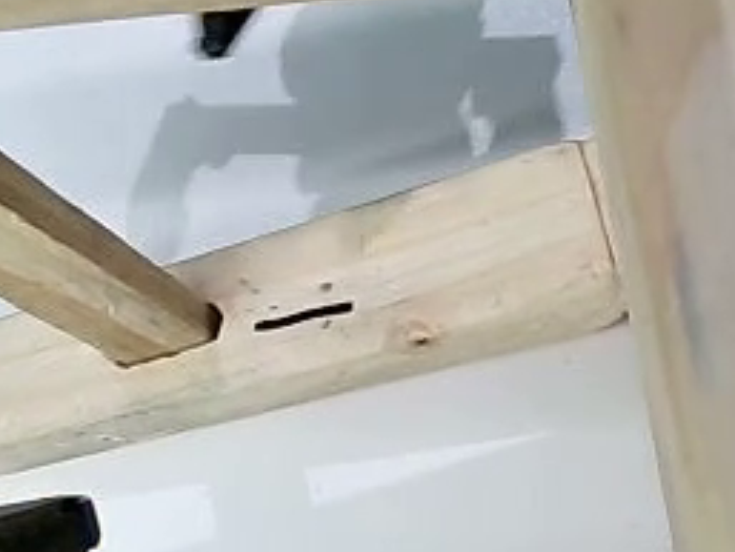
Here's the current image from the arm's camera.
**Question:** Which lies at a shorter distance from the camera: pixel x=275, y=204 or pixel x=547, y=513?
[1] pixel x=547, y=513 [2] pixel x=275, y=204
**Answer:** [1] pixel x=547, y=513

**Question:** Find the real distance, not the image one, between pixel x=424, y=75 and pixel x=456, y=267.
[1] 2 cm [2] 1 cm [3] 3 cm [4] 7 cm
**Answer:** [4] 7 cm

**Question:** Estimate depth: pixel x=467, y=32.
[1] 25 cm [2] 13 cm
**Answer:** [1] 25 cm

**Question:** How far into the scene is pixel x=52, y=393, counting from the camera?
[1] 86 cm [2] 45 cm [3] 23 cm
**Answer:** [3] 23 cm

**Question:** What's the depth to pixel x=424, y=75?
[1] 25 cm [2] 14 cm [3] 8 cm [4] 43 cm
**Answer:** [1] 25 cm

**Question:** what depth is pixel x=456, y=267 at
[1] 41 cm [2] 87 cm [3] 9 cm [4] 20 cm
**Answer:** [4] 20 cm

